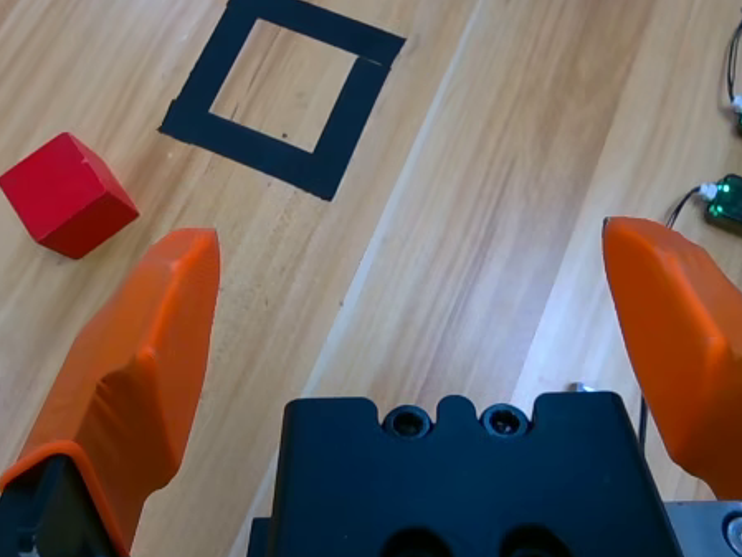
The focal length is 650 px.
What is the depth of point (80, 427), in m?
0.082
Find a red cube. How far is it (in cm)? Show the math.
Position in the image: (70, 204)
Edges: (33, 152), (100, 244)
Apparent size = √((100 − 33)² + (244 − 152)²) = 114 px
Actual size ≈ 5.5 cm
Depth = focal length × actual size / apparent size = 650 × 5.5 / 114 = 31.4 cm
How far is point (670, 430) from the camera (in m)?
0.107
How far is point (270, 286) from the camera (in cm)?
32.4
